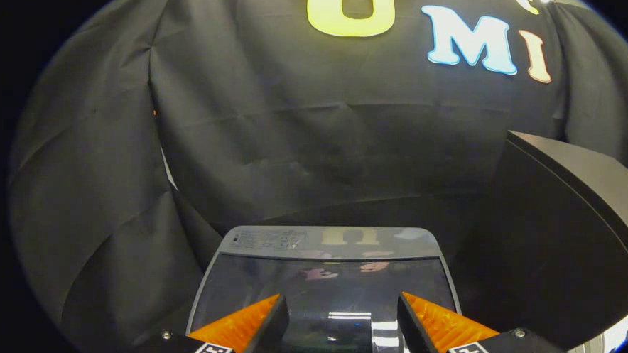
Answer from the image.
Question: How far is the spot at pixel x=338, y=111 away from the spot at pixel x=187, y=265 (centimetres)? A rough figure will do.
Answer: ~60cm

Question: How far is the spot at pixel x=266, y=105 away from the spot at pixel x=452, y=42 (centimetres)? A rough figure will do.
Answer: ~49cm

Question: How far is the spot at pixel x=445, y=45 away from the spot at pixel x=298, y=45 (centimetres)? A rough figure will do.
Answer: ~36cm

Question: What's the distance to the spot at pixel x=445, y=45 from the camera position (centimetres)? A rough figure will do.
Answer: ~42cm

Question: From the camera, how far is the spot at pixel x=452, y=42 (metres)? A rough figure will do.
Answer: ~0.41m

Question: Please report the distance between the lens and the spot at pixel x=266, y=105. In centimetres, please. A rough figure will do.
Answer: ~49cm

